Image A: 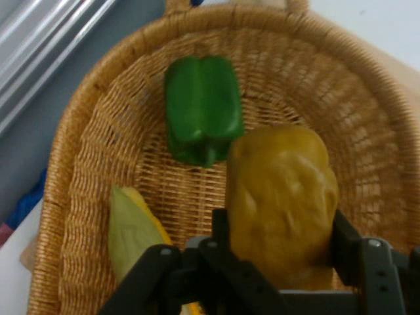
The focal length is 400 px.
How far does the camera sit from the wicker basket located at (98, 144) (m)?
Around 0.330 metres.
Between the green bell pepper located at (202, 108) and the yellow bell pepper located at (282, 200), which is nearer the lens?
The yellow bell pepper.
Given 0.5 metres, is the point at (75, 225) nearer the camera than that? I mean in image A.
Yes.
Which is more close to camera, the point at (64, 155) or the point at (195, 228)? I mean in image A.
The point at (64, 155).
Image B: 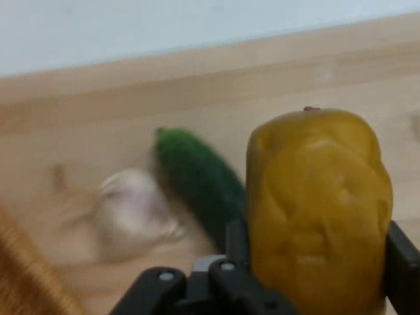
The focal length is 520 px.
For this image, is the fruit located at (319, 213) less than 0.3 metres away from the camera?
Yes.
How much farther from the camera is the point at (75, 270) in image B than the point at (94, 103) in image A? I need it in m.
0.051 metres.
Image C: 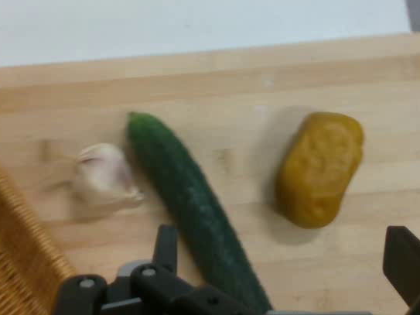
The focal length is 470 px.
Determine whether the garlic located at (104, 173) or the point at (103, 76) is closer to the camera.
The garlic located at (104, 173).
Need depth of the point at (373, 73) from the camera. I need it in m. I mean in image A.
Around 0.303 metres.
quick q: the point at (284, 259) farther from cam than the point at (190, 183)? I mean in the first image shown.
No.
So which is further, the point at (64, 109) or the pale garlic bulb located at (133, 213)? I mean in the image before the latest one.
The point at (64, 109).
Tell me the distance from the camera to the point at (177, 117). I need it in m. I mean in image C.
Around 0.421 metres.
